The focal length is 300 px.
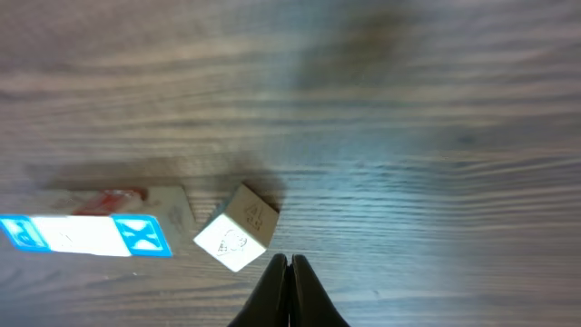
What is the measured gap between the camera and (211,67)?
0.142 metres

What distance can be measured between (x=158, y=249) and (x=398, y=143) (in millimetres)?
143

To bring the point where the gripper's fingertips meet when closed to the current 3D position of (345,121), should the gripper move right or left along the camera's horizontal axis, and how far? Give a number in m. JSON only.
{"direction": "right", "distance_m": 0.028}

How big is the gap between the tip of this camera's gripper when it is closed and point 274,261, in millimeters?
11

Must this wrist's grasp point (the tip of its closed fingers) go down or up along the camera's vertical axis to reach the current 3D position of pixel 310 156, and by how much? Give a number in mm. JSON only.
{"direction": "up", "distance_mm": 38}

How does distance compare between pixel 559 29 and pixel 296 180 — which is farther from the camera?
pixel 296 180

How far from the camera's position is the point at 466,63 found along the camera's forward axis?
120 mm

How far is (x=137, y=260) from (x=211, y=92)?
6.19 inches

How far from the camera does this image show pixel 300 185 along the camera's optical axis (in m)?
0.164

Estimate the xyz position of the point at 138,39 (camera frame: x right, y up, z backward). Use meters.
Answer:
(-0.073, 0.060, -0.143)

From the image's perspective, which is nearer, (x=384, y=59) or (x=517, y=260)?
(x=384, y=59)

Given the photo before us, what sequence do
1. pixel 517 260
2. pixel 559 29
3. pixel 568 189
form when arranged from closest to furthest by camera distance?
1. pixel 559 29
2. pixel 568 189
3. pixel 517 260

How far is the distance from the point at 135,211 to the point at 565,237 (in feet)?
0.740

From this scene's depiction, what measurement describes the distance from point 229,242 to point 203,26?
105 millimetres

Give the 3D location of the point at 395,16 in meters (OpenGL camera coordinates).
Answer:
(0.043, 0.058, -0.117)

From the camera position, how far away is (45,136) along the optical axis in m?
0.186

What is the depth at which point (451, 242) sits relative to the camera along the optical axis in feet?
0.531

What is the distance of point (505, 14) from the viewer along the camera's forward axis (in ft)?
0.359

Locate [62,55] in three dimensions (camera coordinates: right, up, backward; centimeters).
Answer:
(-12.1, 5.7, -15.6)

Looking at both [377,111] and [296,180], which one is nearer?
[377,111]

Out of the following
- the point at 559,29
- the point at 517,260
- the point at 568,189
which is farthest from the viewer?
the point at 517,260

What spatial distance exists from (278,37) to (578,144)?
0.452 ft

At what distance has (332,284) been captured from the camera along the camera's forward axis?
0.196m

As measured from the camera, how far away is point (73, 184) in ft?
0.660

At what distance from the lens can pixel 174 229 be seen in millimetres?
172

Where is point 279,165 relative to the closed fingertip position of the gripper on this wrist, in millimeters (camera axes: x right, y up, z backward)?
(-5, 33, -66)
